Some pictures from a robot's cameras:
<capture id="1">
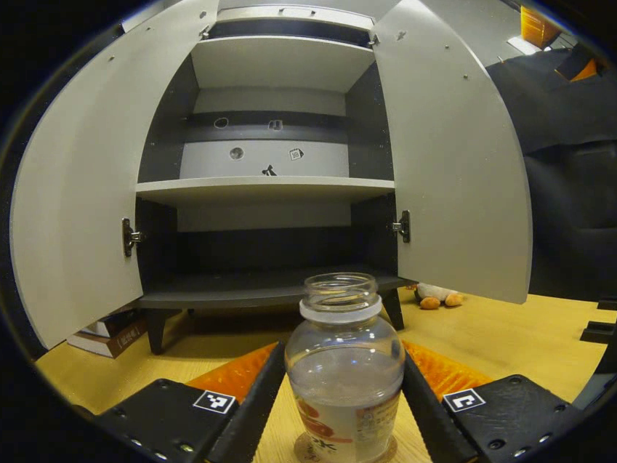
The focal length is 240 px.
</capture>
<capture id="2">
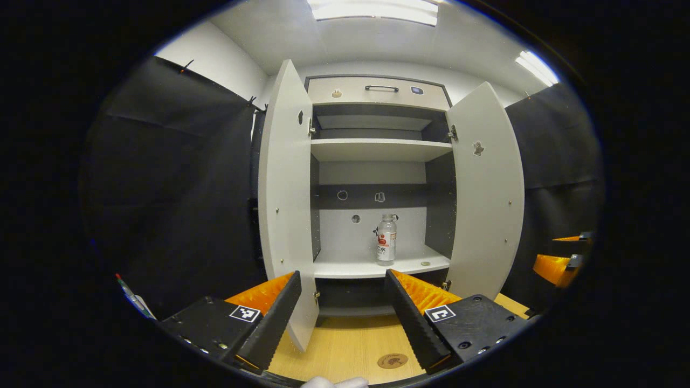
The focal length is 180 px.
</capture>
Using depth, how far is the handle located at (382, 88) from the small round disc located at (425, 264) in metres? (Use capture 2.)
0.683 metres
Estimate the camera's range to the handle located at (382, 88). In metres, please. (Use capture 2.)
0.456 metres
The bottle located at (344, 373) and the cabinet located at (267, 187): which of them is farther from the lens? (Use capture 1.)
The cabinet
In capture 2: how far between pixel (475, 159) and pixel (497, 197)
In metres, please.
0.139 metres
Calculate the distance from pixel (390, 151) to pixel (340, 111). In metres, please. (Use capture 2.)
0.226 metres
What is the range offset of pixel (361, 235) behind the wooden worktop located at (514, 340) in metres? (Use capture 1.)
0.295 metres
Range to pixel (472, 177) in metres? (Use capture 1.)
0.233 metres
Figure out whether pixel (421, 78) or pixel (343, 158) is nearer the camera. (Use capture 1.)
Pixel (421, 78)
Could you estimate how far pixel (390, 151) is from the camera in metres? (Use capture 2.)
0.551 metres
